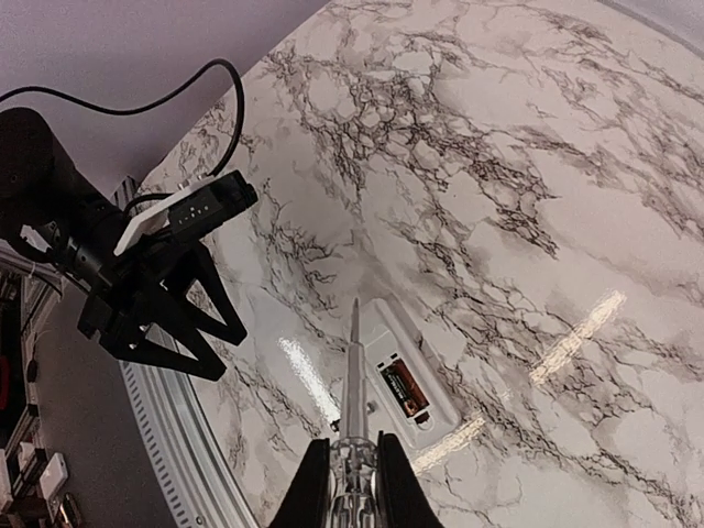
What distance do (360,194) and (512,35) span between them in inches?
10.80

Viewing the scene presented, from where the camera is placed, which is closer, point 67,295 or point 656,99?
point 656,99

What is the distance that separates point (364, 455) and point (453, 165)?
321mm

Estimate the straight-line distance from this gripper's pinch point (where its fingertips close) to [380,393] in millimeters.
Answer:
213

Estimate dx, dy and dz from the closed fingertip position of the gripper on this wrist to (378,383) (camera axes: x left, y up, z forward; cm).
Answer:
(-2.7, -4.9, 20.5)

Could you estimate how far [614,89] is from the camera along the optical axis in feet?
0.967

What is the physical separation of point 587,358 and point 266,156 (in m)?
0.428

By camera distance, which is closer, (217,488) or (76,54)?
(217,488)

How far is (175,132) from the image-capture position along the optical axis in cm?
65.0

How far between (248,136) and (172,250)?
319mm

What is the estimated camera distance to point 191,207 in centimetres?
20.6

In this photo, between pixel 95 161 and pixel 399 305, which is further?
pixel 95 161

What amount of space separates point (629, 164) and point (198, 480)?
0.557 meters

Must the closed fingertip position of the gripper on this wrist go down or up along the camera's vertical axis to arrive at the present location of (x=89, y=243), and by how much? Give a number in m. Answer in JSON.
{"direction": "up", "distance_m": 0.063}

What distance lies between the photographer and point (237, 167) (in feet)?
1.640

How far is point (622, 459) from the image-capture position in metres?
0.208

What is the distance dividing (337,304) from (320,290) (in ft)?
0.078

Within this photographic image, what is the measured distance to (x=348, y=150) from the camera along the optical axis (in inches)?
16.47

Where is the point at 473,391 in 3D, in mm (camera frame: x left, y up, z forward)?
(-105, -105, 282)

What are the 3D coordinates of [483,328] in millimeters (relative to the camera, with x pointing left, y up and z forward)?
(-115, -55, 294)

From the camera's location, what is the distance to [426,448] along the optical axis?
0.282 meters

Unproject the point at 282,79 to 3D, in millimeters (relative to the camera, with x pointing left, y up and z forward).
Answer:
(92, 274, 526)

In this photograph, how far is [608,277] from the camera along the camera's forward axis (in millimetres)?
257

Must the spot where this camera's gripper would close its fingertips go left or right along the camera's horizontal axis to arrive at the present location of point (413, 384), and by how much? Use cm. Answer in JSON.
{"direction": "right", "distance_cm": 5.3}

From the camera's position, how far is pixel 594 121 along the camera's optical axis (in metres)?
0.297

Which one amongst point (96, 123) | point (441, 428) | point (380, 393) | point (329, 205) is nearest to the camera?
point (441, 428)

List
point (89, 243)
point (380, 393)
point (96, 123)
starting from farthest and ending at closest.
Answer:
point (96, 123) → point (380, 393) → point (89, 243)
